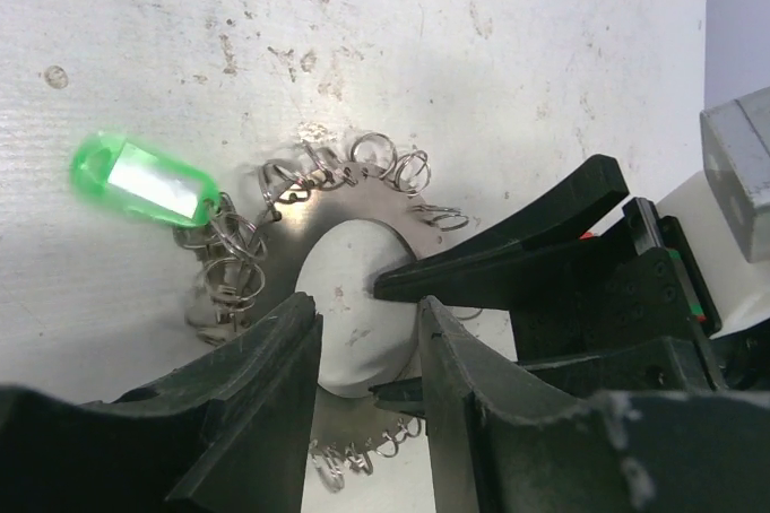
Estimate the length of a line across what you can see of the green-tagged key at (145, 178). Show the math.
Real size ≈ 2.4 cm
Endpoints: (132, 213), (157, 151)
Size in pixels = √((157 - 132)² + (213 - 151)²) = 67 px
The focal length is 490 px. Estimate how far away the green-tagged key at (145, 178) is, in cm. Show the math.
Depth = focal length × real size / size in pixels = 490 × 2.4 / 67 = 17.6 cm
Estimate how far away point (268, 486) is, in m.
0.089
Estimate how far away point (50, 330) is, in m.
0.156
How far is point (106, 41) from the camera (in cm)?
16.4
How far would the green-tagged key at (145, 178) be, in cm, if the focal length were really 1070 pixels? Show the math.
Depth = focal length × real size / size in pixels = 1070 × 2.4 / 67 = 38.3 cm
